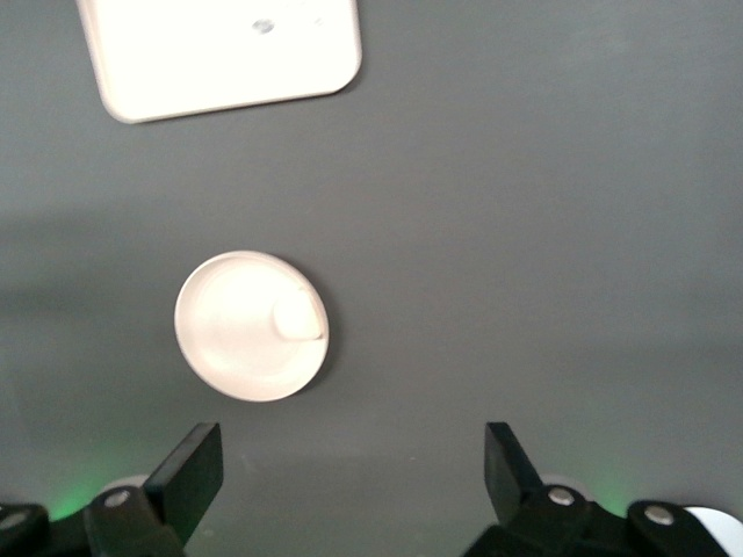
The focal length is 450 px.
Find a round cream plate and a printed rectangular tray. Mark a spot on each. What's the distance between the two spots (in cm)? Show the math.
Round cream plate: pixel (238, 330), depth: about 57.9 cm
Printed rectangular tray: pixel (221, 51), depth: about 49.8 cm
Gap across the image: about 32.0 cm
Depth gap = 57.9 - 49.8 = 8.1 cm
Total distance = sqrt(gap across the image^2 + depth gap^2) = sqrt(32.0^2 + 8.1^2) = 33.0 cm
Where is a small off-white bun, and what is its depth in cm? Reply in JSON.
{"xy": [298, 316], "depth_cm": 55.3}
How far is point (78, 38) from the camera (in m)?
0.516
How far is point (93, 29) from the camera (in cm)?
50.8
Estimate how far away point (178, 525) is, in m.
0.120
